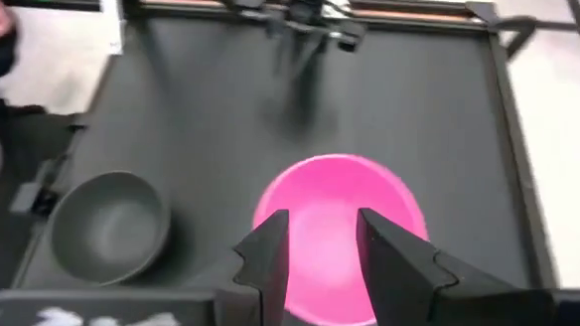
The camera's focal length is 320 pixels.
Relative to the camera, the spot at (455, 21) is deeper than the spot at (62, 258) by 28.4 cm.
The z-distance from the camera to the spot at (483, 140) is 57.0 cm.
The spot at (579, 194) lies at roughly 174.4 cm from the camera.
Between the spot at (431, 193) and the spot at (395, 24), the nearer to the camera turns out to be the spot at (431, 193).
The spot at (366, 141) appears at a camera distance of 56.7 cm.
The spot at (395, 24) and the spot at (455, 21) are 13.0 cm apart.
